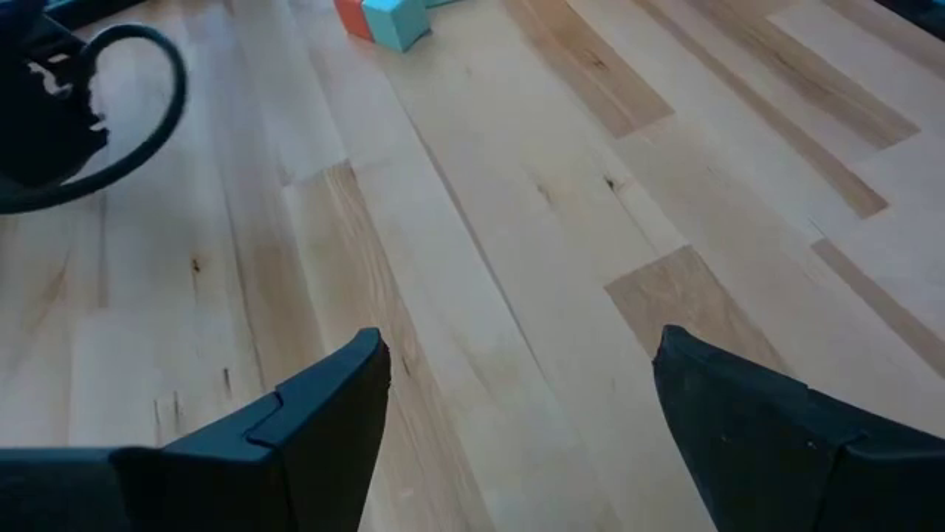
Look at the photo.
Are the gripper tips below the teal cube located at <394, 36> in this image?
yes
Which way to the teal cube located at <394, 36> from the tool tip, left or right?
left
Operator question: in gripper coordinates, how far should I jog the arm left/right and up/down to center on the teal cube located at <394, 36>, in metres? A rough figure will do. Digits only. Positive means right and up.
-0.07, 0.09
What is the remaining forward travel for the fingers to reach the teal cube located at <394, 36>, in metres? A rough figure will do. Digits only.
0.26
